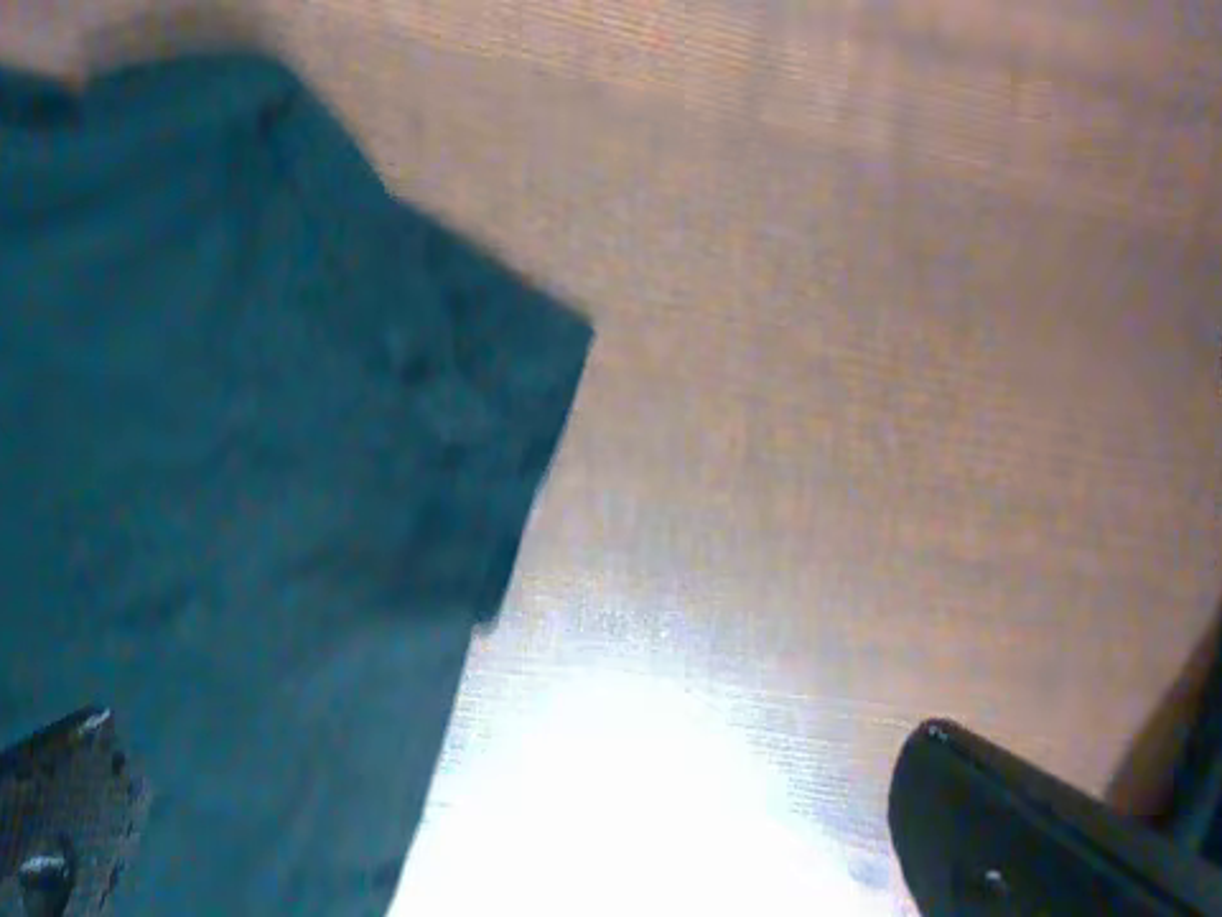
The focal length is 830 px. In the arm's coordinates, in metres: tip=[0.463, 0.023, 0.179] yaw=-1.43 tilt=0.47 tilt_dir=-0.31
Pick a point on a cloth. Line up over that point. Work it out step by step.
Cloth: pixel (141, 398)
Going straight down, the gripper lands at: (398, 553)
Error right in the image ~ -0.081 m
Error up in the image ~ 0.050 m
Image right, in the arm's axes = (cos(yaw), sin(yaw)) = (cos(-1.43), sin(-1.43)) = (0.140, -0.990)
Image up, in the arm's axes = (-sin(yaw), cos(yaw)) = (0.990, 0.140)
Move = error right * image right + error up * image up = -0.081 * (0.140, -0.990) + 0.050 * (0.990, 0.140) = (0.038, 0.087) m
New position = tip + move = (0.463, 0.023) + (0.038, 0.087) = (0.501, 0.110) m
Length of the move = sqrt(0.038**2 + 0.087**2) = 0.095 m
Lined up before the move (within 0.02 m)? 0.095 >= 0.02, so no
